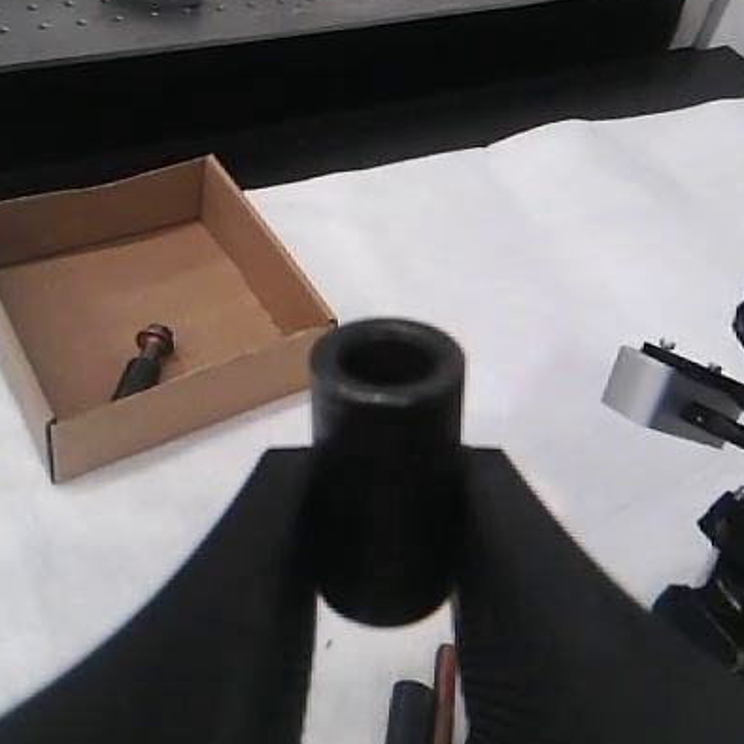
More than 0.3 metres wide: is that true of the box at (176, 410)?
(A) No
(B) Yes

(A) No

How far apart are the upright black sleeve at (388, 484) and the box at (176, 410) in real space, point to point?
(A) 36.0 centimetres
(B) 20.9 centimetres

(A) 36.0 centimetres

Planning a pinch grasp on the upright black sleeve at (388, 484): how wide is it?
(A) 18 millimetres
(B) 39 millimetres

(A) 18 millimetres

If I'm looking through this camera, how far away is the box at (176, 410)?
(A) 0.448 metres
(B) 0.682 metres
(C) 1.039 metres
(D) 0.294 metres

(A) 0.448 metres

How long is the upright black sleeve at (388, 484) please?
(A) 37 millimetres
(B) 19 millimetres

(A) 37 millimetres

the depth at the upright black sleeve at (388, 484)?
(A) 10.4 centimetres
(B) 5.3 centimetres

(A) 10.4 centimetres

